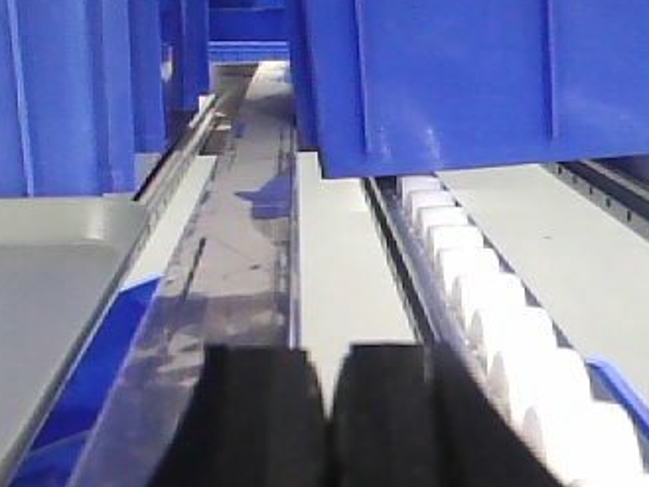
Question: Kindly provide the distance between the surface at (263,280) and the surface at (306,135).
Answer: Roughly 22.5 centimeters in a straight line.

Question: The surface at (184,324) — depth?
Answer: 30.8 centimeters from the camera.

Question: Where along the depth axis is the surface at (263,280), counting from the camera?
Answer: Somewhere near 34.6 centimeters.

Question: Compute the depth of the surface at (306,135) in camera coordinates.
Answer: That's 55.7 centimeters.

Question: Compared with the surface at (277,275), is the surface at (438,395) closer to the camera? Return a boolean.
Answer: True

Question: Need depth of the surface at (68,282) from the camera.
Answer: The depth is 33.3 centimeters.

Question: Depth estimate for the surface at (48,99), please.
Answer: About 39.0 centimeters from the camera.

